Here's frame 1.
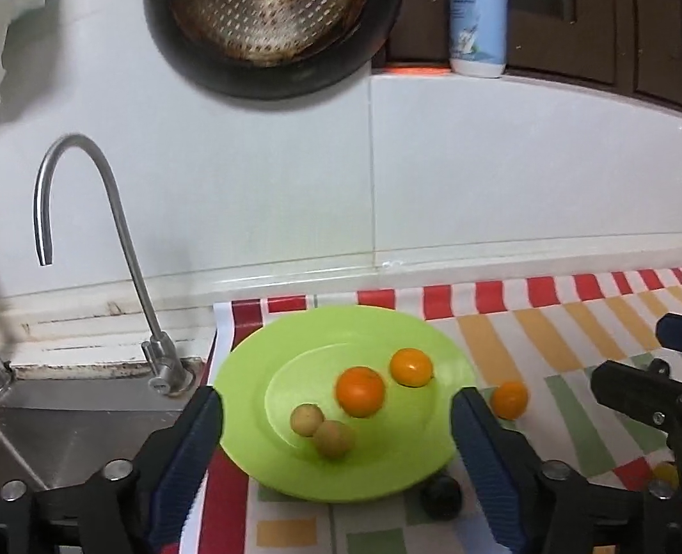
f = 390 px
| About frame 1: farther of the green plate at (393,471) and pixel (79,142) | green plate at (393,471) |
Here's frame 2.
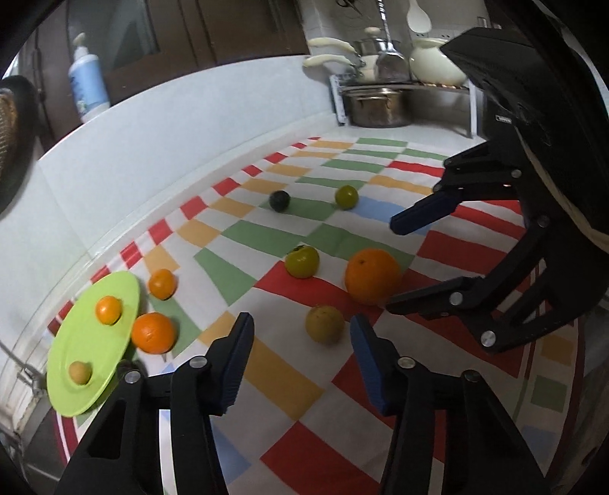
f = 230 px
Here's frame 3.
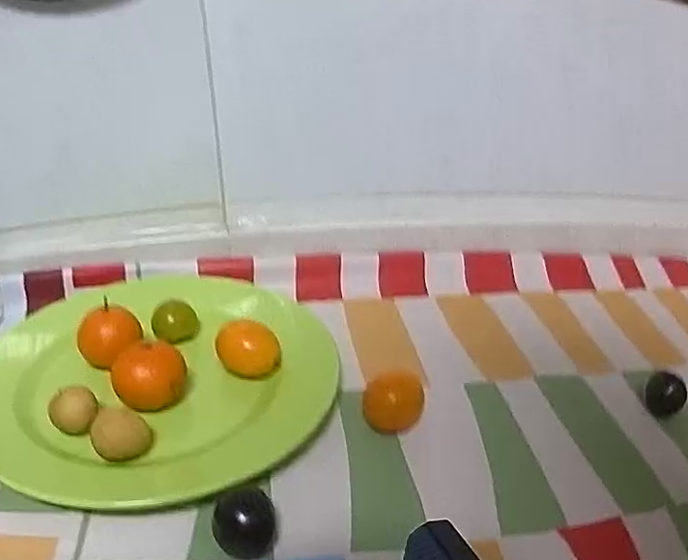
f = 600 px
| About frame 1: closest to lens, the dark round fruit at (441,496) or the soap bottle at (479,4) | dark round fruit |
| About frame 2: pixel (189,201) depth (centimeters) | 37.5 |
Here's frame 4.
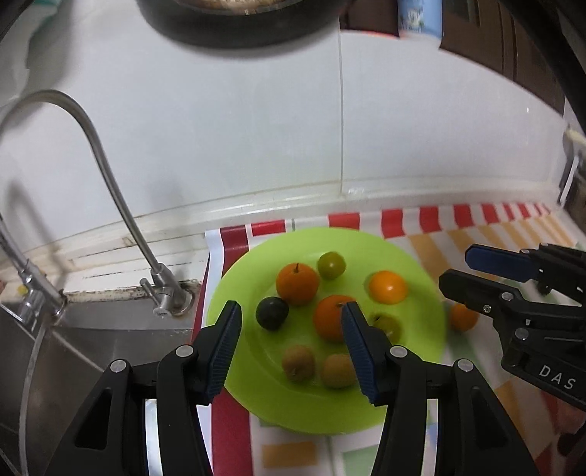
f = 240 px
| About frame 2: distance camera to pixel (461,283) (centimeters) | 9.1 |
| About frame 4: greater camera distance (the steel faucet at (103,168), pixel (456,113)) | pixel (456,113) |
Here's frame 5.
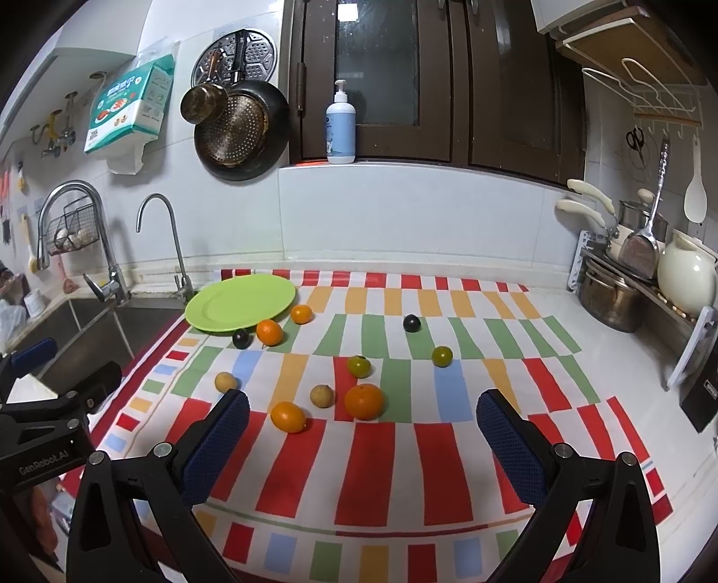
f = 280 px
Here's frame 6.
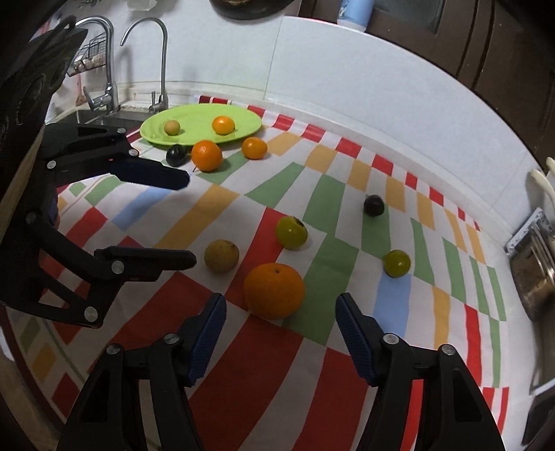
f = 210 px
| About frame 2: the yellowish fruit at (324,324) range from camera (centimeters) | 14.0 |
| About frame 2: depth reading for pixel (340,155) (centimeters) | 41.6 |
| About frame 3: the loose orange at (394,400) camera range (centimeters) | 29.2 |
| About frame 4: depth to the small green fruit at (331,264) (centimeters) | 23.0 |
